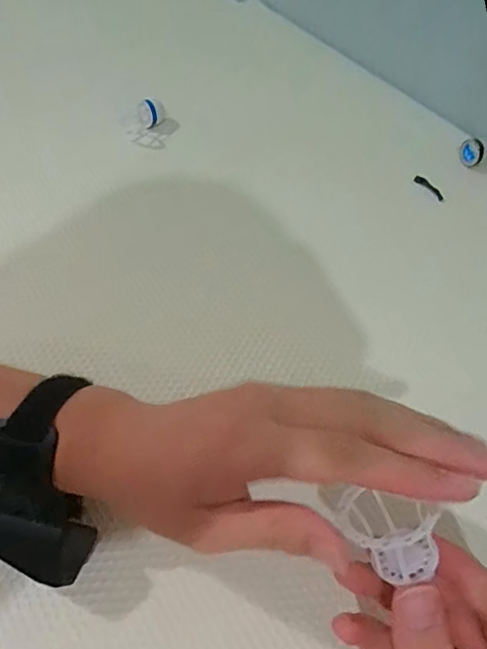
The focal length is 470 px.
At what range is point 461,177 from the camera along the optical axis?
475mm

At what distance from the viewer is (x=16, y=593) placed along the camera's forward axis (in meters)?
0.266

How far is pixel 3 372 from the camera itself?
0.944ft

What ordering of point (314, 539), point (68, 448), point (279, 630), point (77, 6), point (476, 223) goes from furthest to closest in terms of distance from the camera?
1. point (77, 6)
2. point (476, 223)
3. point (279, 630)
4. point (68, 448)
5. point (314, 539)

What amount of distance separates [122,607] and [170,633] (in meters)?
0.030

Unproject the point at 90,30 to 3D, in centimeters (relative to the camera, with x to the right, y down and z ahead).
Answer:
(-30.8, -59.3, 95.4)

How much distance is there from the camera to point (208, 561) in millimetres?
275

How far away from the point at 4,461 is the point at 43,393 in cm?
3.9

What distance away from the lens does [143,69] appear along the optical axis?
1047 mm

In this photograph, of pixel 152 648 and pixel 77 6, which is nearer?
pixel 152 648

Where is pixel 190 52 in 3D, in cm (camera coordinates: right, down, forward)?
(-10.2, -52.4, 91.2)

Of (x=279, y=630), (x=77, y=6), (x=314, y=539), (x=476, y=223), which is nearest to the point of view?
(x=314, y=539)

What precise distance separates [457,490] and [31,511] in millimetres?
208

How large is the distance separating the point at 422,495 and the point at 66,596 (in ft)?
0.693

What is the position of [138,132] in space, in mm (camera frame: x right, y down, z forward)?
(-113, -207, 510)

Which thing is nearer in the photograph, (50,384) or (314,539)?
(314,539)

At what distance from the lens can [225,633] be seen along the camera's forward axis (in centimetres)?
25.8

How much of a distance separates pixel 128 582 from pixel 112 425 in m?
0.103

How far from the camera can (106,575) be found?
27.1cm

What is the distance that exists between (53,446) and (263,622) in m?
0.151

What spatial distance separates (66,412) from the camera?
24.9cm

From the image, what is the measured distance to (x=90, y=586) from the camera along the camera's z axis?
268 mm

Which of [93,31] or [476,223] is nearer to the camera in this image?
[476,223]
